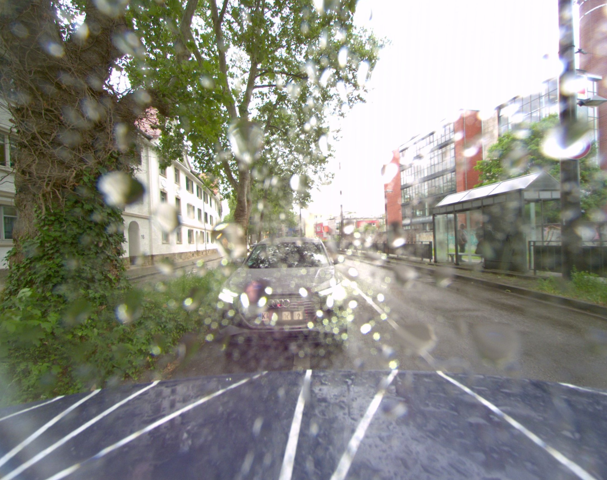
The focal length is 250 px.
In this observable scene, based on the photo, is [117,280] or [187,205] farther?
[187,205]

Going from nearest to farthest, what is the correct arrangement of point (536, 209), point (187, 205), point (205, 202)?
point (536, 209)
point (187, 205)
point (205, 202)

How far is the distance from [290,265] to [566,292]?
6282 mm

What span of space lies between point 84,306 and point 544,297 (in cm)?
871

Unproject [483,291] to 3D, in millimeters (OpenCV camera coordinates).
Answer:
(5323, 1516, 7365)

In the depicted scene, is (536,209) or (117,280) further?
(536,209)

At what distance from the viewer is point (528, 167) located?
23332 millimetres

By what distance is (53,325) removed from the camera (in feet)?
8.76

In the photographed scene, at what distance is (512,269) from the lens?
784 cm

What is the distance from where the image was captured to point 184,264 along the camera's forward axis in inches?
857

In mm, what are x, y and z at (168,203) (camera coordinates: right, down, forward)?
(-12289, -3351, 23513)

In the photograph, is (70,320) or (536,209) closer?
(70,320)

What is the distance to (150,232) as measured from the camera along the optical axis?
20334 millimetres

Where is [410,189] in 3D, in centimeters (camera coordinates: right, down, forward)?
(1842, -871, 4335)

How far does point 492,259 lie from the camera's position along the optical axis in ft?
28.0

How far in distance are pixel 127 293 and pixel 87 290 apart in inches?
22.7

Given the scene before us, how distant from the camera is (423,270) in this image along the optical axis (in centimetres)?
1130

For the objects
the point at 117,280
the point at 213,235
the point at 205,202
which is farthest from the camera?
the point at 213,235

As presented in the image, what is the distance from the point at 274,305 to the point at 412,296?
5.25m

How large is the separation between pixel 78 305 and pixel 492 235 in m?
10.7

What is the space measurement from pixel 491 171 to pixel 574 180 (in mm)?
6697

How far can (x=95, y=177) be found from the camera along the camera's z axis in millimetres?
3266

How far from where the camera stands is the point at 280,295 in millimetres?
3289
